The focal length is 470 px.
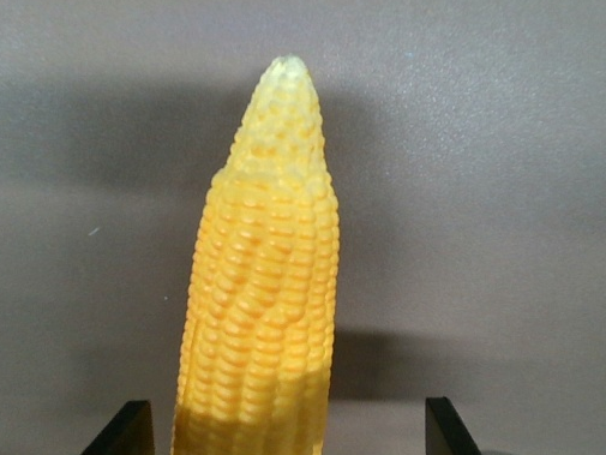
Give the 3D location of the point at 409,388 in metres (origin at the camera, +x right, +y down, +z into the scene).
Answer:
(0.040, 0.060, 0.171)

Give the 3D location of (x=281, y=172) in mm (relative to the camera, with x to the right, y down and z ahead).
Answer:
(-5, -14, 118)

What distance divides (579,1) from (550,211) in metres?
0.066

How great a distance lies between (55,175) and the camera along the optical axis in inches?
6.21

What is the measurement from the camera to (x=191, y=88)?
0.491 feet

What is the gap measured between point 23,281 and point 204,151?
8.1 cm

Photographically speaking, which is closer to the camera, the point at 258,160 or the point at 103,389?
the point at 258,160

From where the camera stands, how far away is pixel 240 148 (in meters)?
0.123

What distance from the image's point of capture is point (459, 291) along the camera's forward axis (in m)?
0.161

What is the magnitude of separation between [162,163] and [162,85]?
0.025 metres

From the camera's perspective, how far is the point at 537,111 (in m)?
0.147

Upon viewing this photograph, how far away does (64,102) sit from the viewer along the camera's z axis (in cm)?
15.2

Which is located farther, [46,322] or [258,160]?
[46,322]

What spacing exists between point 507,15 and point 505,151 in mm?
42

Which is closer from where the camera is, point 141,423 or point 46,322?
point 141,423

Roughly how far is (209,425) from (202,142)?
8.6cm

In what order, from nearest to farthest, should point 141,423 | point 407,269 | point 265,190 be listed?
point 265,190 → point 141,423 → point 407,269

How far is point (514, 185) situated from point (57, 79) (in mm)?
152

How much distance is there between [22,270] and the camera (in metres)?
0.166

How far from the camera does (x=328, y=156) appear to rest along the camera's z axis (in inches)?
6.01

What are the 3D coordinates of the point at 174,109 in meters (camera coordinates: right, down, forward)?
(-0.041, -0.038, 0.151)

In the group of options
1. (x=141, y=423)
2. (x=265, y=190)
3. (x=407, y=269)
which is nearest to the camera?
(x=265, y=190)

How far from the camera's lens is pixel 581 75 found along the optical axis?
144mm
